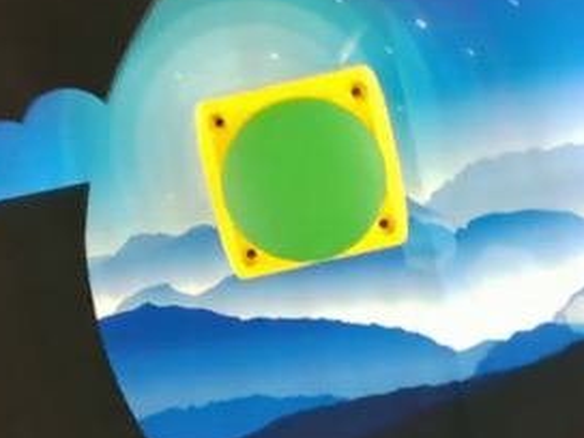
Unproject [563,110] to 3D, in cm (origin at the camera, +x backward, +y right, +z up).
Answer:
(-43.4, 12.2, 4.9)

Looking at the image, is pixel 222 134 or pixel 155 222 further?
pixel 155 222

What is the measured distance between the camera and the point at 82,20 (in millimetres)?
424

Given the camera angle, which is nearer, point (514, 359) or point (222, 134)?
point (222, 134)

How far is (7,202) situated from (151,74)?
0.086 metres

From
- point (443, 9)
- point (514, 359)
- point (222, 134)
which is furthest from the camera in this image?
point (514, 359)

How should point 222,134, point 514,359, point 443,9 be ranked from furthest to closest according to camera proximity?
point 514,359, point 443,9, point 222,134

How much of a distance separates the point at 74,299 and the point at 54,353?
1.07 inches

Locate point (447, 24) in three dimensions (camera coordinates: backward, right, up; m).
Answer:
(-0.427, 0.069, 0.086)

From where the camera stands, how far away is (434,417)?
18.02 inches

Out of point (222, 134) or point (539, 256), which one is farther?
point (539, 256)

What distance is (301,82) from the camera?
366mm

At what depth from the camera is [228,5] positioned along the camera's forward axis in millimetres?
424

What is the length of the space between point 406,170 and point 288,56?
7.3cm

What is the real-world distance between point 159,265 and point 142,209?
0.027 meters

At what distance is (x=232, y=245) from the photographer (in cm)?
37.7

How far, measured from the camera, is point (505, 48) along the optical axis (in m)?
0.429

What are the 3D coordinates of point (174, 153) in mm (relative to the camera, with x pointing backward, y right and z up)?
(-434, -52, 29)

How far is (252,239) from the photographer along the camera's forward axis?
0.358m

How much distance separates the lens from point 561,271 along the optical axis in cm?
44.7

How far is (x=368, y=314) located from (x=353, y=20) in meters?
0.134

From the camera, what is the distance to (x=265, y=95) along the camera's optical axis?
14.39 inches
